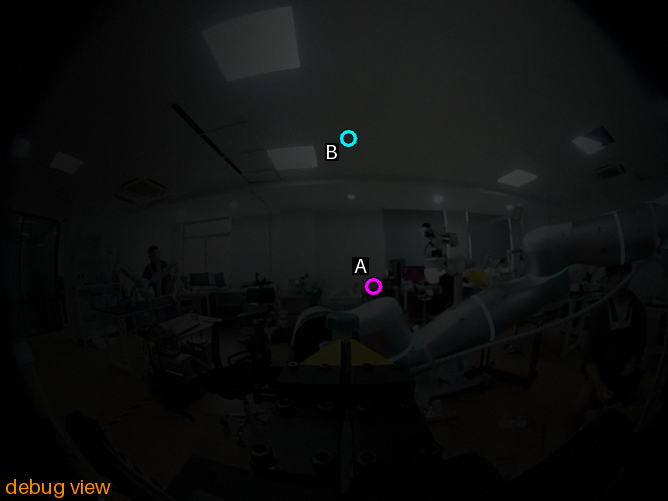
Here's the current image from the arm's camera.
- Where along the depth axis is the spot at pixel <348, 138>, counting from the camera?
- Approx. 2.27m
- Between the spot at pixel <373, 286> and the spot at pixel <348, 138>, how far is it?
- Approx. 3.40m
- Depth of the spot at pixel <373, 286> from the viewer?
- Approx. 4.97m
